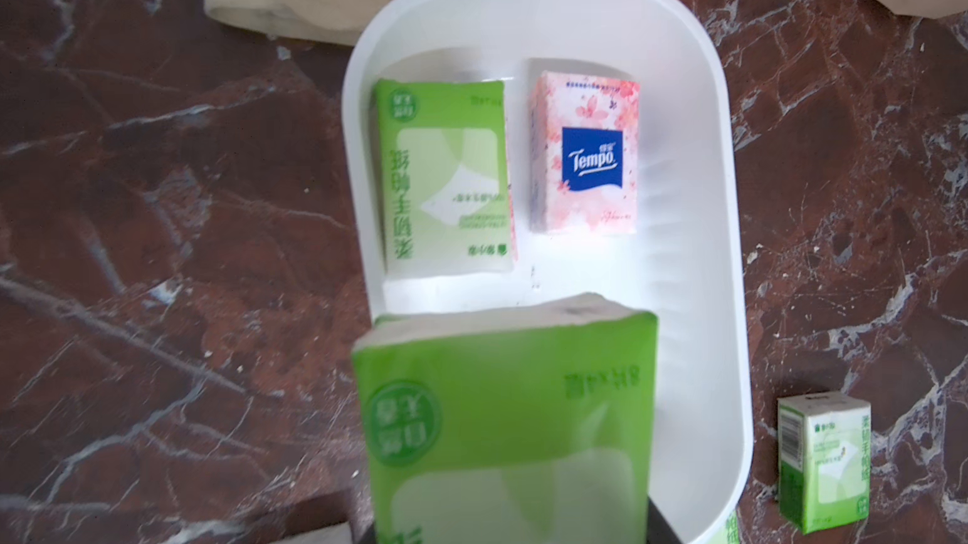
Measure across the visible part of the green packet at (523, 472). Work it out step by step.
True size ≈ 4.6 cm
Endpoints: (368, 472), (648, 472)
Size in the image = 648 − 368 = 280 px
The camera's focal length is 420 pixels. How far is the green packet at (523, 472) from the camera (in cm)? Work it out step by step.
Depth = focal length × true size / size in the image = 420 × 4.6 / 280 = 6.9 cm
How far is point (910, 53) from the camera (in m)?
0.298
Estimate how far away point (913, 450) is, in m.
0.323
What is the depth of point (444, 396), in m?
0.065
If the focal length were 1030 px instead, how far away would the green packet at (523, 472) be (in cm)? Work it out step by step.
Depth = focal length × true size / size in the image = 1030 × 4.6 / 280 = 16.9 cm
